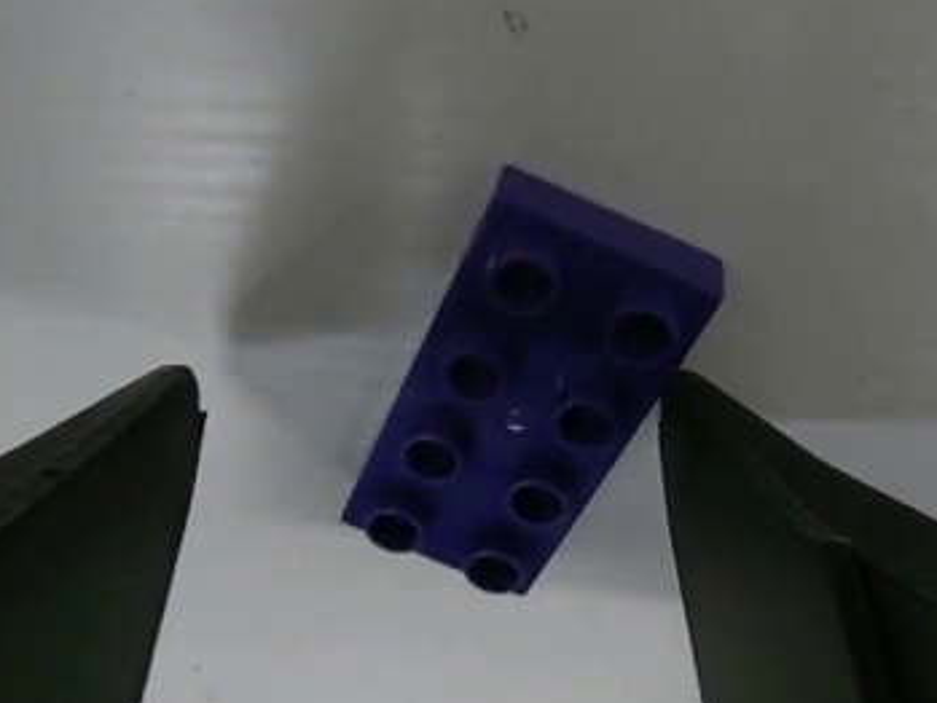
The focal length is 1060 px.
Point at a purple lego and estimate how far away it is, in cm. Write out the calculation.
Location: (538, 385)
Edge pixels: (423, 343), (630, 440)
Apparent size = sqrt((630 - 423)^2 + (440 - 343)^2) = 229 px
Physical size ≈ 3.0 cm
Depth = focal length * physical size / apparent size = 1060 * 3.0 / 229 = 13.9 cm
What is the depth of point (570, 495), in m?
0.145
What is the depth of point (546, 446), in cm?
14.2
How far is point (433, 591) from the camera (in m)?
0.177
